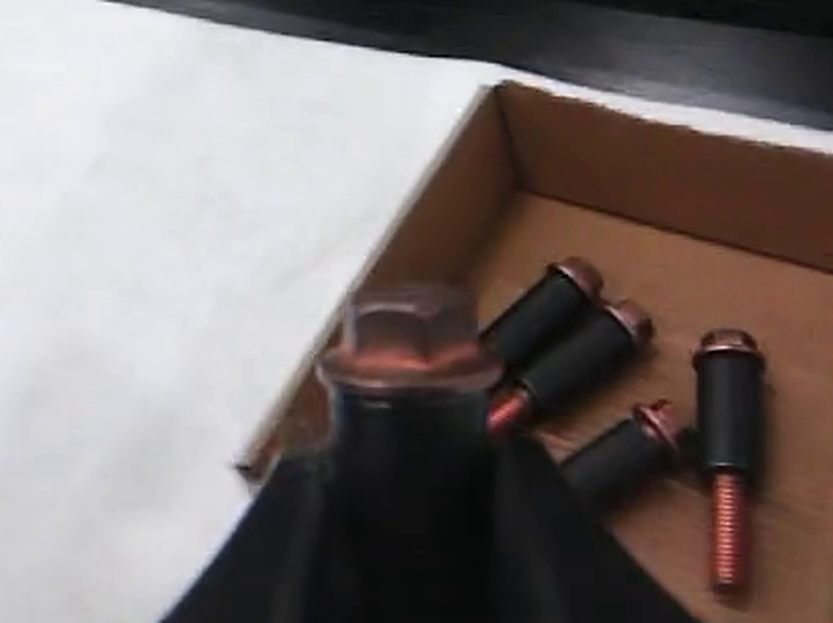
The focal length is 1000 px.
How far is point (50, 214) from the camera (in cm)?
35.9
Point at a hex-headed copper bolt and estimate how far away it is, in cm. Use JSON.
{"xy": [731, 361], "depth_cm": 27.4}
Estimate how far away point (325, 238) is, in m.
0.34
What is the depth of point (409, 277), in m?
0.31
